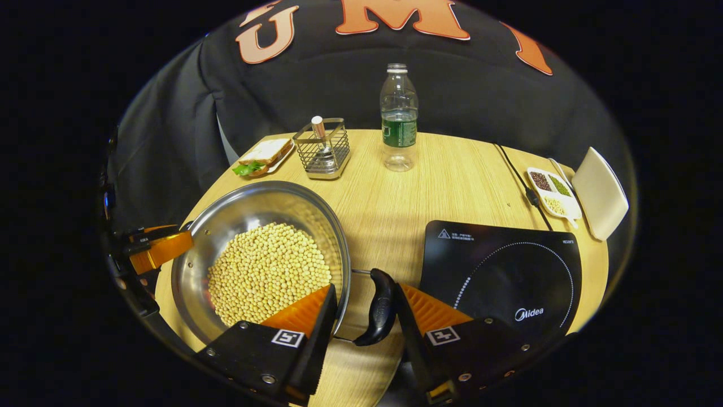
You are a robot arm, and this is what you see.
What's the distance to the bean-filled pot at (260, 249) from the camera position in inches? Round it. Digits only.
8
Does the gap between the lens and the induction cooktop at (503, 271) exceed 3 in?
yes
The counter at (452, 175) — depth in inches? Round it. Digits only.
12
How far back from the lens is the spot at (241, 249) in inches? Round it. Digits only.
8
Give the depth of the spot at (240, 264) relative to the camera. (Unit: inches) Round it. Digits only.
8
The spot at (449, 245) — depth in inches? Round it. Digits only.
7
